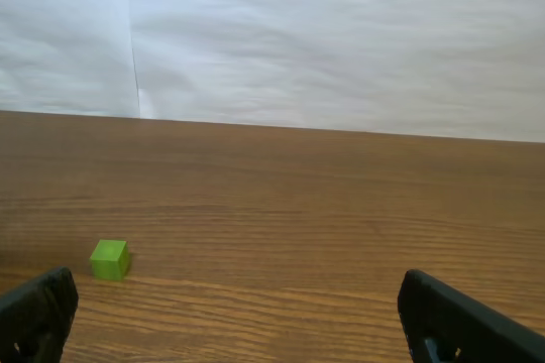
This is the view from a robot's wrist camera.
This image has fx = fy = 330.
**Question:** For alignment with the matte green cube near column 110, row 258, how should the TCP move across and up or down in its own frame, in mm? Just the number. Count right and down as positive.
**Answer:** -118, 129

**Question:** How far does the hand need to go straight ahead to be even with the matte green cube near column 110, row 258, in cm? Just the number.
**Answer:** 15.9

